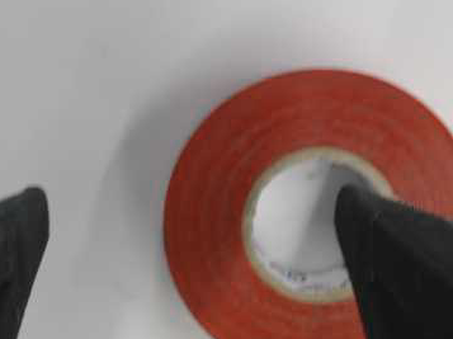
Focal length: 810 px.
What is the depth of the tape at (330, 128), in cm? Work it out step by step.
Physical size ≈ 7.1 cm
Edges: (214, 336), (404, 93)
Apparent size = √((404 − 214)² + (336 − 93)²) = 308 px
Depth = focal length × physical size ÷ apparent size = 810 × 7.1 ÷ 308 = 18.7 cm
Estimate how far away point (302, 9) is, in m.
0.201
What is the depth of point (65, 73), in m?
0.205
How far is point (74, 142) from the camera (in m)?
0.207
